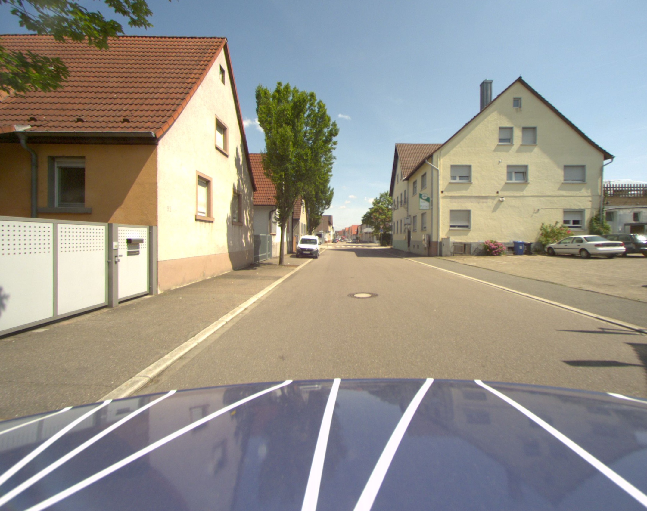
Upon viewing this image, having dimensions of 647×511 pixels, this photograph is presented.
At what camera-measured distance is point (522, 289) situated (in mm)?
8359

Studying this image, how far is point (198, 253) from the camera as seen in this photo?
9345 mm

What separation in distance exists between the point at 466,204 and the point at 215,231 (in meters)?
18.5

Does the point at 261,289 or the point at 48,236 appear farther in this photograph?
the point at 261,289

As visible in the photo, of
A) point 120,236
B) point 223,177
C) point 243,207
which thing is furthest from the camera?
point 243,207

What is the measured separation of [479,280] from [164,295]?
1059cm

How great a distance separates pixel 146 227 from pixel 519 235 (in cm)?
2389

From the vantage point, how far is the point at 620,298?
6.97 meters

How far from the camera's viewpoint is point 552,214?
20122 millimetres

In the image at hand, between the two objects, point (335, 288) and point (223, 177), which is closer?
point (335, 288)

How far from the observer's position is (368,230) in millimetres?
78631

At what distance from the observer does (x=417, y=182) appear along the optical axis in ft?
84.0

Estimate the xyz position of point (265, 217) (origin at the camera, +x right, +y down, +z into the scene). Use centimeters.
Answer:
(-437, -290, 2104)

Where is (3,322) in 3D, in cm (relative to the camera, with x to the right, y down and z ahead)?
(-457, 95, 425)

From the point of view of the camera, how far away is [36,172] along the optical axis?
23.7ft

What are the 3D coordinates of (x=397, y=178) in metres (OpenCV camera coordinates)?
(10.32, -10.71, 36.97)

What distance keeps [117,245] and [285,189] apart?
284 inches

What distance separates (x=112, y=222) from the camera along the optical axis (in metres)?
7.24

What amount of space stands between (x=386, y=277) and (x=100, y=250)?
8.80 m

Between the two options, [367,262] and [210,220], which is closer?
[210,220]

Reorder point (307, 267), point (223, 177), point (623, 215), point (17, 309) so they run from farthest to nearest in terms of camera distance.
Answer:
point (623, 215) > point (307, 267) > point (223, 177) > point (17, 309)

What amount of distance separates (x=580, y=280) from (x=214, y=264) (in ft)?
45.1

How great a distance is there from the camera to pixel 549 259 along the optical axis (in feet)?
54.7
